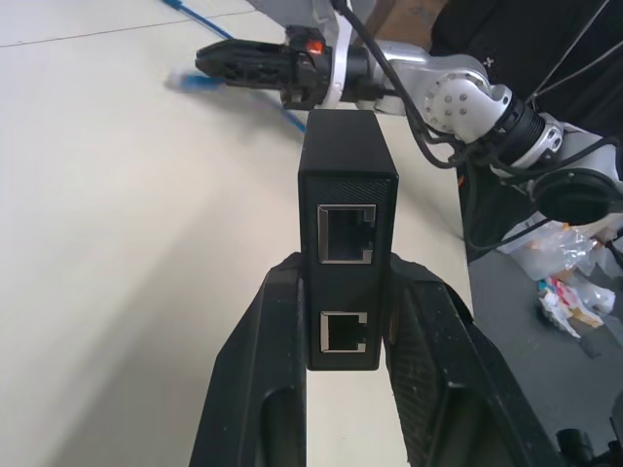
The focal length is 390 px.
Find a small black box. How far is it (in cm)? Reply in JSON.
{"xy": [347, 170], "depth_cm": 7.6}
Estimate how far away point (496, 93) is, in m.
0.328
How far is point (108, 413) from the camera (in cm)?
16.0
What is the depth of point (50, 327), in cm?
17.5
